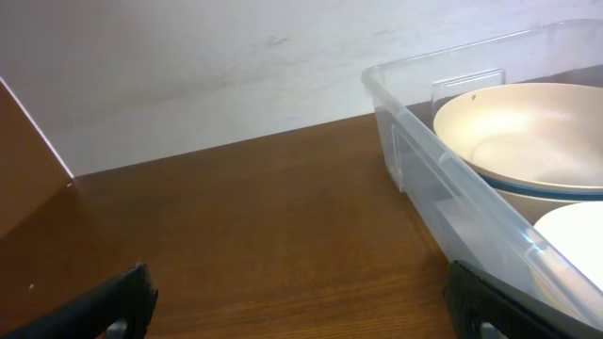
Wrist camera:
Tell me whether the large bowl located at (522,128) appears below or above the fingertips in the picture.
above
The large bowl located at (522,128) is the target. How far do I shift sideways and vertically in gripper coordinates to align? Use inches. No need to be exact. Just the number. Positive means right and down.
(11, 2)
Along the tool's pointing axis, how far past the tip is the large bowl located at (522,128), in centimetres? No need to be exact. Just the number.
29
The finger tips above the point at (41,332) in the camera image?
yes
